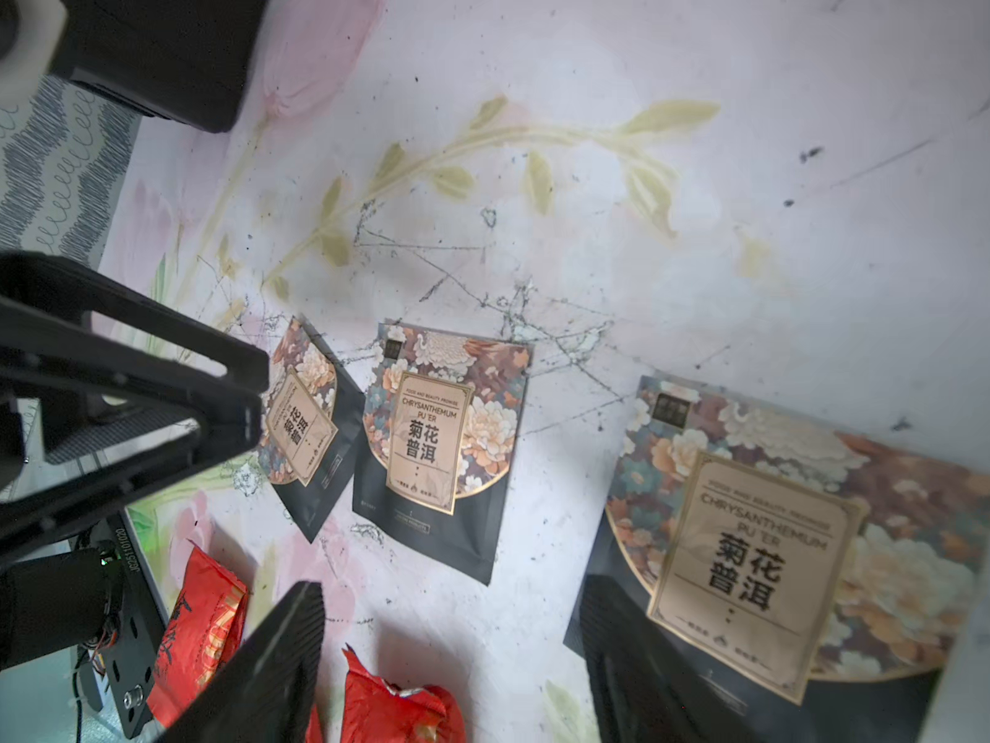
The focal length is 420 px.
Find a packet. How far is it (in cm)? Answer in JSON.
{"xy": [435, 455], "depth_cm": 18.1}
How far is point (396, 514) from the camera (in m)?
0.190
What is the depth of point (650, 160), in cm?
14.3
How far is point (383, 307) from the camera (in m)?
0.208
